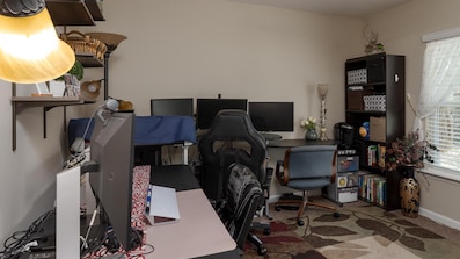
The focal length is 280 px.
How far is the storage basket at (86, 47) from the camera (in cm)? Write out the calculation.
Edge pixels: (60, 35), (105, 53)
True size parallel to the image plane ≈ 31.2 cm
Size in pixels = √((105 - 60)² + (53 - 35)²) = 48 px
Depth = focal length · true size / size in pixels = 280 · 31.2 / 48 = 182.0 cm
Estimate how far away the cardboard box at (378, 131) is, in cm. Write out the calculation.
Edge pixels: (378, 116), (378, 142)
True size parallel to the image plane ≈ 32.6 cm
Size in pixels = 142 - 116 = 26 px
Depth = focal length · true size / size in pixels = 280 · 32.6 / 26 = 351.1 cm
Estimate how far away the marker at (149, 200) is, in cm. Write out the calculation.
Edge pixels: (150, 185), (147, 211)
True size parallel to the image plane ≈ 13.5 cm
Size in pixels = √((150 - 147)² + (211 - 185)²) = 26 px
Depth = focal length · true size / size in pixels = 280 · 13.5 / 26 = 145.4 cm
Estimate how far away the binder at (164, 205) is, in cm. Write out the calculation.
Edge pixels: (152, 184), (152, 225)
True size parallel to the image plane ≈ 19.2 cm
Size in pixels = 225 - 184 = 41 px
Depth = focal length · true size / size in pixels = 280 · 19.2 / 41 = 131.1 cm
